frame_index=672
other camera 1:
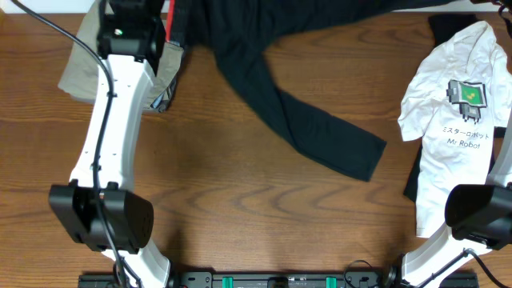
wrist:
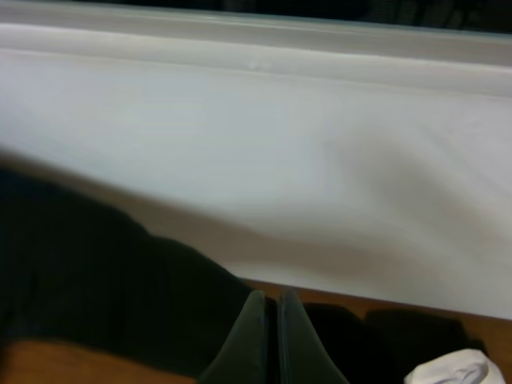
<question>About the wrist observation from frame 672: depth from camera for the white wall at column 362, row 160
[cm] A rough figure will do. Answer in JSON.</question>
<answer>{"value_cm": 33}</answer>
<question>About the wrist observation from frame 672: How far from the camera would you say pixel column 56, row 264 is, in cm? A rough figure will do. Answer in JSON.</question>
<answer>{"value_cm": 38}</answer>
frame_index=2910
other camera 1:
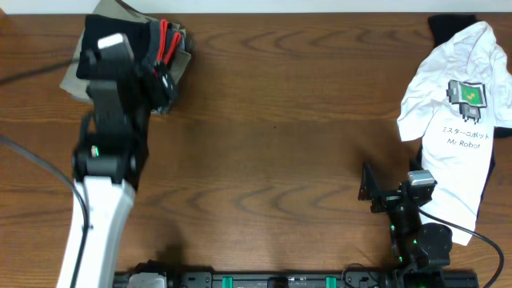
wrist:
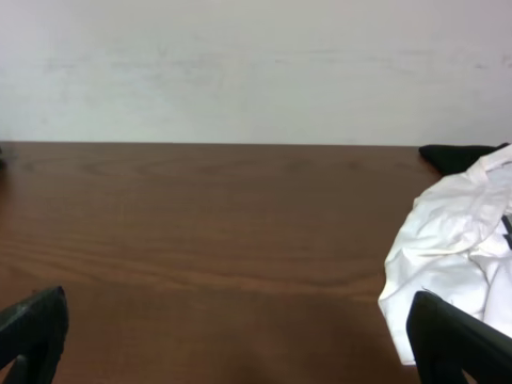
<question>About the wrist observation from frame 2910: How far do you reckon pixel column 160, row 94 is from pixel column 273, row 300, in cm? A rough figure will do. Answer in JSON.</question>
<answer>{"value_cm": 43}</answer>
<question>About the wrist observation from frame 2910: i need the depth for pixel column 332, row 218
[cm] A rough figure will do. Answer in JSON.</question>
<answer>{"value_cm": 43}</answer>
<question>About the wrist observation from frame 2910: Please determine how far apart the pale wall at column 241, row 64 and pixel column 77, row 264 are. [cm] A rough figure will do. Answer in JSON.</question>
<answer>{"value_cm": 38}</answer>
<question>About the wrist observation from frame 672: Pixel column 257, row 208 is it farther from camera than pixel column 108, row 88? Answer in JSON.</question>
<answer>{"value": true}</answer>
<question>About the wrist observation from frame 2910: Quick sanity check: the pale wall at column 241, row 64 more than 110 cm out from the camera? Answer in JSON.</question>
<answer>{"value": false}</answer>
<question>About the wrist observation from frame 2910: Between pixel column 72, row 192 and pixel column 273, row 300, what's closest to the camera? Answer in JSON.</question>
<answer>{"value": "pixel column 273, row 300"}</answer>
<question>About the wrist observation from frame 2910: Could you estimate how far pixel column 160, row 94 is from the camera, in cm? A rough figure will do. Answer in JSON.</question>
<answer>{"value_cm": 59}</answer>
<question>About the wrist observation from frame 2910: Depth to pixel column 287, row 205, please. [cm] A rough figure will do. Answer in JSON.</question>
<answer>{"value_cm": 45}</answer>
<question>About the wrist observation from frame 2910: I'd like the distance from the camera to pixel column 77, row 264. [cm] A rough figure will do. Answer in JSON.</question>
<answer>{"value_cm": 36}</answer>
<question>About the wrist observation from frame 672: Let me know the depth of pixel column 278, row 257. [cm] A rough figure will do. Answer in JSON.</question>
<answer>{"value_cm": 48}</answer>
